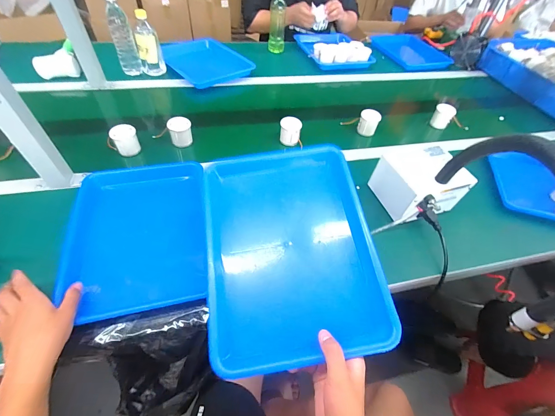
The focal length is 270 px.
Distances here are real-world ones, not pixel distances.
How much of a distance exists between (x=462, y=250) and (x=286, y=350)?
78.4cm

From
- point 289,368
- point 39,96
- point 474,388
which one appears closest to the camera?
point 289,368

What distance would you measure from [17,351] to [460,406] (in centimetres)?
126.1

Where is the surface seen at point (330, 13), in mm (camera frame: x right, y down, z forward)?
(227, -833, 1165)

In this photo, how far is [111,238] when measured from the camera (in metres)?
0.56

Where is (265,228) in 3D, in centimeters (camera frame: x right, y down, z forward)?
(-2.0, 3.7, 47.7)

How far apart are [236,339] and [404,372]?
103.9cm

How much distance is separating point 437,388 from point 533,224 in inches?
29.66

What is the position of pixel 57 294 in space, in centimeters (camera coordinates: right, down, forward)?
(-34.9, 13.8, 43.2)

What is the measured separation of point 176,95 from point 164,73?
10.8 cm

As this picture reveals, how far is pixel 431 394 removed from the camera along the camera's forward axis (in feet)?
3.35

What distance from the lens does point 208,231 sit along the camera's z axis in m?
0.43

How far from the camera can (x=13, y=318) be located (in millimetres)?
372

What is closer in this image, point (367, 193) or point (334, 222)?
point (334, 222)

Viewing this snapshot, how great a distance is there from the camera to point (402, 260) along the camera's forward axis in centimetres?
64.1

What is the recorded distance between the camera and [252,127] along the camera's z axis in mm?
787

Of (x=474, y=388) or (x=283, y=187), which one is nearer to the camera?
(x=283, y=187)

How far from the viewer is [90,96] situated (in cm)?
86.8

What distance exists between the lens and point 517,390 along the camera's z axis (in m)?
0.82

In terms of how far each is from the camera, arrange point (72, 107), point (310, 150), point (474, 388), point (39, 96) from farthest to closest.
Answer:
point (474, 388)
point (72, 107)
point (39, 96)
point (310, 150)

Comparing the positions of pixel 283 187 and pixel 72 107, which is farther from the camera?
pixel 72 107

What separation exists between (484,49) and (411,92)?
382 mm

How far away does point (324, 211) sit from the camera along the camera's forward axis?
0.47 m
